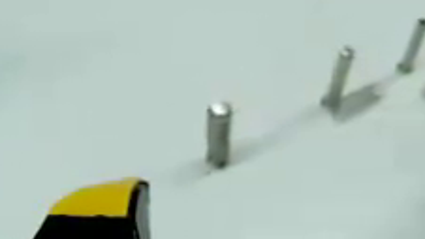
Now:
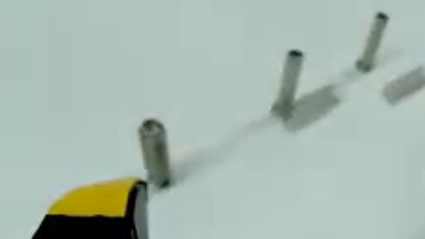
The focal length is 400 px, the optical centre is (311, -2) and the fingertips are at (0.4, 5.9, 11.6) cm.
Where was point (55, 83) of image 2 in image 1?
[114, 71]
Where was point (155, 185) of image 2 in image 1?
[210, 166]
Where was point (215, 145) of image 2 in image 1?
[263, 134]
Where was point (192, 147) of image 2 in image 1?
[246, 133]
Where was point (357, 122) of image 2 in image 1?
[398, 119]
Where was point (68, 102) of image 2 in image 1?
[127, 88]
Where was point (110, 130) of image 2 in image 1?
[168, 118]
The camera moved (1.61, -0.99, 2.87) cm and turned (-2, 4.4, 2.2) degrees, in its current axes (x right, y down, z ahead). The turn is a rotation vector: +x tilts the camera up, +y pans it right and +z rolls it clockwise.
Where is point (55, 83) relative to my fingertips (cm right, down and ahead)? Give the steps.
Match in image 1: (114, 71)
Lens distortion: too large to triangulate
Depth ≈ 26.0 cm
Right of the camera ≈ -19.9 cm
Down from the camera ≈ 6.7 cm
From the fingertips = (right, down, depth) − fingertips = (-19.9, 6.7, 26.0) − (0.4, 5.9, 11.6) = (-20.3, 0.8, 14.4) cm
Would the fingertips close on that exact spot? no
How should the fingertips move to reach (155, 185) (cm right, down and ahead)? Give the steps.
Match in image 1: (210, 166)
Lens distortion: too large to triangulate
Depth ≈ 21.7 cm
Right of the camera ≈ -9.8 cm
Down from the camera ≈ 11.7 cm
From the fingertips = (right, down, depth) − fingertips = (-9.8, 11.7, 21.7) − (0.4, 5.9, 11.6) = (-10.2, 5.8, 10.1) cm
Would the fingertips close on that exact spot? no
